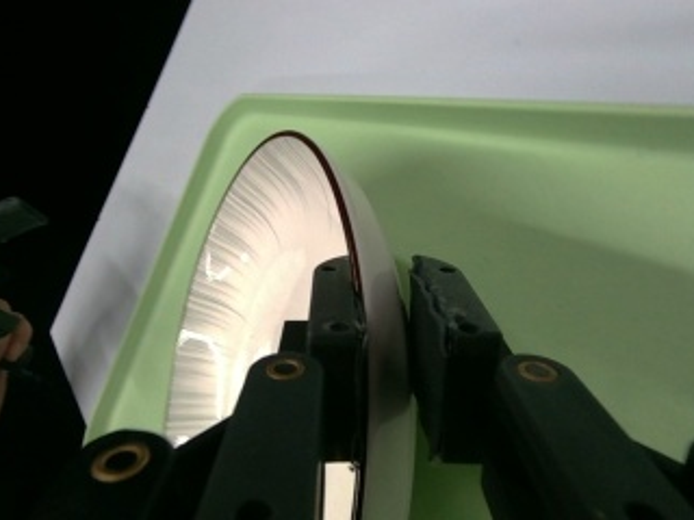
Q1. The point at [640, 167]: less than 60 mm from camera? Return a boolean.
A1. False

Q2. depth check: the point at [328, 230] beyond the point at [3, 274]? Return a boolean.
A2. False

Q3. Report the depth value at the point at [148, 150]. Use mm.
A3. Depth: 435 mm.

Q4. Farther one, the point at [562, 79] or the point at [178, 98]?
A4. The point at [178, 98] is further.

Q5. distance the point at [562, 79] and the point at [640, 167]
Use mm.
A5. 45 mm or so.

